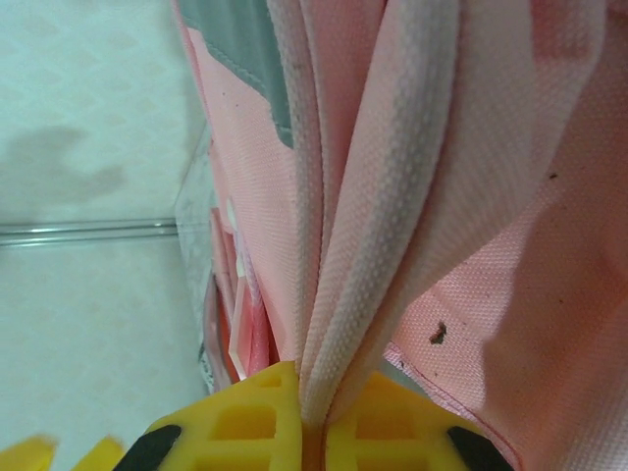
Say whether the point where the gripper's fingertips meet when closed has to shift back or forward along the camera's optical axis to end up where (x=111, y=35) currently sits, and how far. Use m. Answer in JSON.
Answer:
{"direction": "forward", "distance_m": 0.298}

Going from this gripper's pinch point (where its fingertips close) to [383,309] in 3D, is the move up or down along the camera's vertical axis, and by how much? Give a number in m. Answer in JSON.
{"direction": "up", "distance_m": 0.025}

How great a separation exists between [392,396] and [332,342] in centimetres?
2.1

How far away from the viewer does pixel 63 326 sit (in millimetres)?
649

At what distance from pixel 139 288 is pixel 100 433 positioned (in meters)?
0.25

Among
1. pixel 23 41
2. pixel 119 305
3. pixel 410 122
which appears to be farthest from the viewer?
pixel 119 305

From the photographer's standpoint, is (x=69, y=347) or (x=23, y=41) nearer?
(x=23, y=41)

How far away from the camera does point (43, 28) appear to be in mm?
364

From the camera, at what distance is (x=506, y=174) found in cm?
6.5

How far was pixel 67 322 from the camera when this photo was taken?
0.66m

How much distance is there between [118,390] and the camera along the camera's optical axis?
0.65 meters

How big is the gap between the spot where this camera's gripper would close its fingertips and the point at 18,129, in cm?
54.4

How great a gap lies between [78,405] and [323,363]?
712 millimetres

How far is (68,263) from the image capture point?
2.276ft

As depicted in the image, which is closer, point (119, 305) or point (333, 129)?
point (333, 129)

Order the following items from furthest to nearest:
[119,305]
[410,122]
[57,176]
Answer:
[119,305]
[57,176]
[410,122]

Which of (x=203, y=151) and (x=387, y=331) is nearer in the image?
(x=387, y=331)

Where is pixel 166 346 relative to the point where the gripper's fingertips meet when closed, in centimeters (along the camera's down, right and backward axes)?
(16.6, -27.6, -62.4)

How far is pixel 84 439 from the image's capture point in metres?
0.60

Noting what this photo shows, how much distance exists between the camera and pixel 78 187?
60.9 centimetres

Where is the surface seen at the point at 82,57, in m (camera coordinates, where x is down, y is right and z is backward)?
(-0.191, -0.244, -0.403)

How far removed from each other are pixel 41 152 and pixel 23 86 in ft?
0.40

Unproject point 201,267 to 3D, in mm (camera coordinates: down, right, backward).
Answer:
(47, -184, -633)

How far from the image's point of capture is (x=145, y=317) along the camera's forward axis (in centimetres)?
72.2

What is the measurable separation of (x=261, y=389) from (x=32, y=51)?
18.13 inches

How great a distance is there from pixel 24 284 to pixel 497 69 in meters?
0.79

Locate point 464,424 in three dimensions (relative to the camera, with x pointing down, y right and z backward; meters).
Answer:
(0.031, 0.025, -0.065)
